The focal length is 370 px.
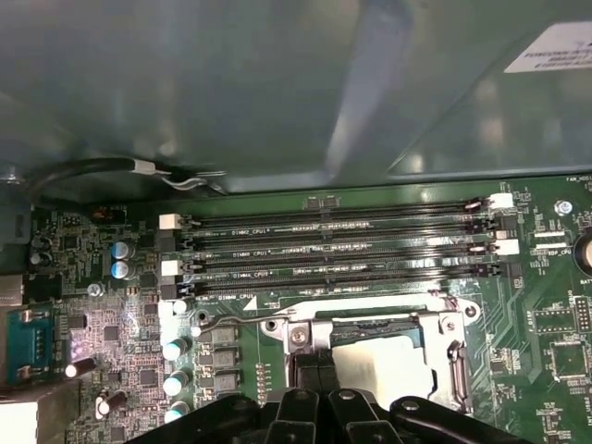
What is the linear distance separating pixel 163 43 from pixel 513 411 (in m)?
0.201

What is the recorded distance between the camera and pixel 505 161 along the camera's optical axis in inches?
6.19

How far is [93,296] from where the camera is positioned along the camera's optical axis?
0.565ft

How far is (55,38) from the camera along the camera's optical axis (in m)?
0.065

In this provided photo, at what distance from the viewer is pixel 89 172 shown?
12.1 cm

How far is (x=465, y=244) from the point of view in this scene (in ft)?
0.567

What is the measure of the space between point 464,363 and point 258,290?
99 mm

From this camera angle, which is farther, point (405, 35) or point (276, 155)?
point (276, 155)

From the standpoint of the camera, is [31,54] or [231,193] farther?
[231,193]

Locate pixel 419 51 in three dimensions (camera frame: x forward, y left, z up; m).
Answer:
(0.070, -0.024, 0.034)

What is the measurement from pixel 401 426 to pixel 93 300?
0.145 m

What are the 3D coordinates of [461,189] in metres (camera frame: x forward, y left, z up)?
(0.177, -0.081, 0.018)

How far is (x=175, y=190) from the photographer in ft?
0.547

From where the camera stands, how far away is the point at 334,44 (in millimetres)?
71

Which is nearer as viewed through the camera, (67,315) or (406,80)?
(406,80)

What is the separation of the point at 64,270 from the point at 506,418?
0.219m

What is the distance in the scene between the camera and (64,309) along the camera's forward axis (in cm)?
17.2

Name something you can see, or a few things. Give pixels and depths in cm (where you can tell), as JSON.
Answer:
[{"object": "thin wire locking lever", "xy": [227, 320]}, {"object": "cpu", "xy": [379, 365], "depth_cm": 16.2}, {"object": "cover", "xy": [370, 324], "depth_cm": 17.0}]
